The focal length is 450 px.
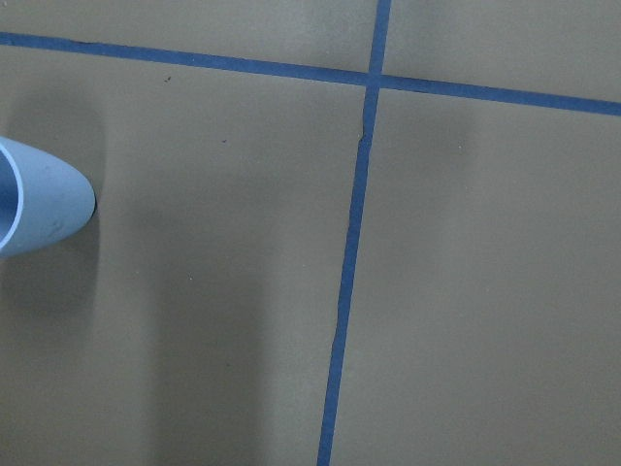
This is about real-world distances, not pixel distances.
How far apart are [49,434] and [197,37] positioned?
34.2 cm

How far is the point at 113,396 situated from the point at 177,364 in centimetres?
5.9

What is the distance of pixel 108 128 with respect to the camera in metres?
0.353

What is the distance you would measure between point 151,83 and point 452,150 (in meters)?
0.240

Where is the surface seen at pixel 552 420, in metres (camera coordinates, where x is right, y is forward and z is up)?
(0.191, 0.355, -0.150)

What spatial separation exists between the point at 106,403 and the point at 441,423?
0.889ft

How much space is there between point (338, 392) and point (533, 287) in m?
0.174

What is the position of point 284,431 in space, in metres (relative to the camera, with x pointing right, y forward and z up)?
(-0.022, 0.361, -0.161)

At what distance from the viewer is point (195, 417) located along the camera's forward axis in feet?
1.189

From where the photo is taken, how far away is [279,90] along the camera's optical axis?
13.71 inches

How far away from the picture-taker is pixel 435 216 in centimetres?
35.0

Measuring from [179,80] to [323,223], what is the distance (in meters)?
0.158

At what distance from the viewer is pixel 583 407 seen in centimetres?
35.4

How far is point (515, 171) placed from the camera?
347 mm

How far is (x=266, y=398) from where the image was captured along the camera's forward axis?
360 millimetres

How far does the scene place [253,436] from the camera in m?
0.362

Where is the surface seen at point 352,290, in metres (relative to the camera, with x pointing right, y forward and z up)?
(0.032, 0.355, -0.047)

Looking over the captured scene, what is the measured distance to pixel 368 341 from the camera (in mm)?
356
